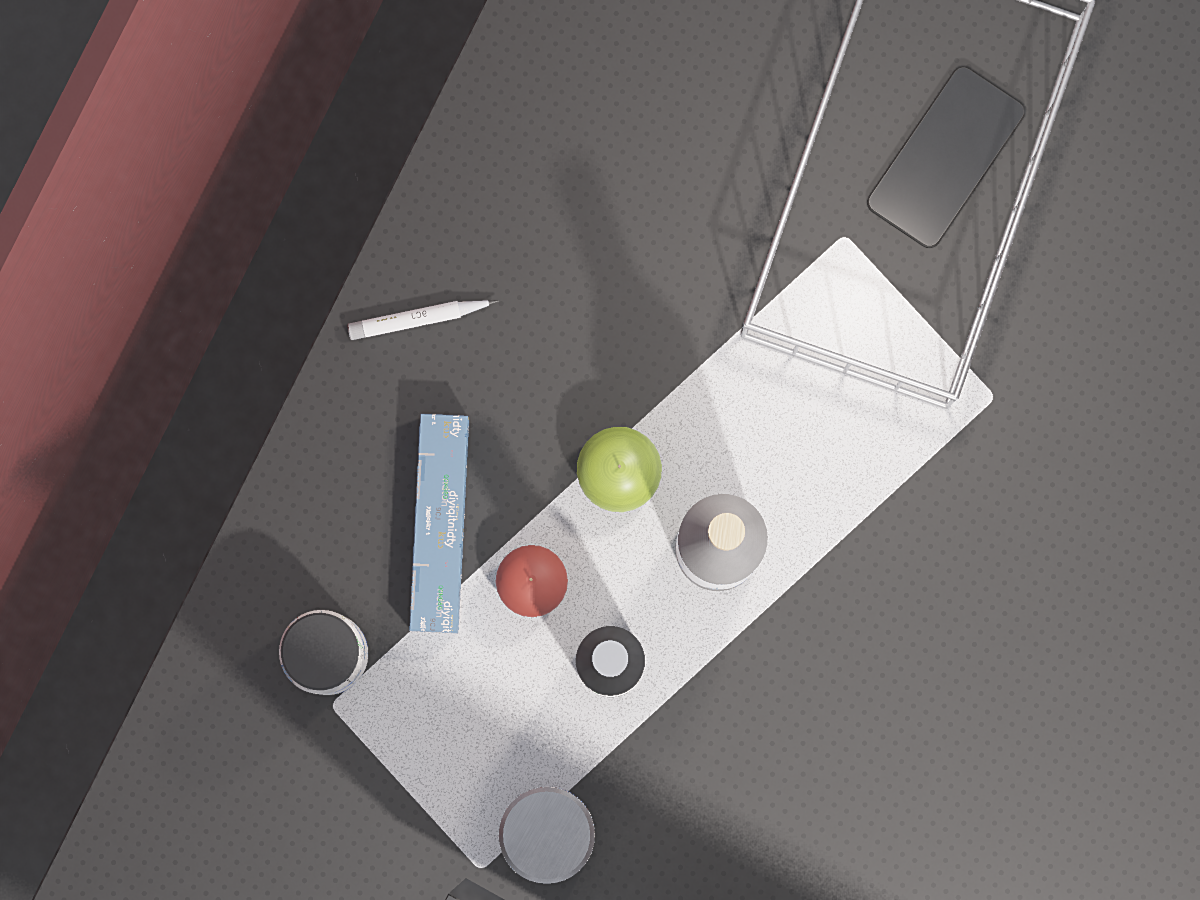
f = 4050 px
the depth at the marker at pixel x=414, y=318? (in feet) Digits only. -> 12
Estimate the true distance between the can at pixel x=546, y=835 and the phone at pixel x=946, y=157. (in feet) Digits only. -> 2
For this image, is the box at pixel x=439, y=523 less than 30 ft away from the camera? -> yes
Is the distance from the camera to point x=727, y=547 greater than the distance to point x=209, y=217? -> no
